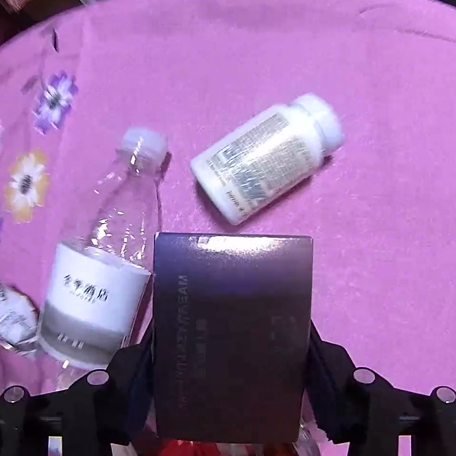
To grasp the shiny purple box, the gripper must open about 53 mm.
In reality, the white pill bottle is 43 mm wide.
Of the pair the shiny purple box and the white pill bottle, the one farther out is the white pill bottle.
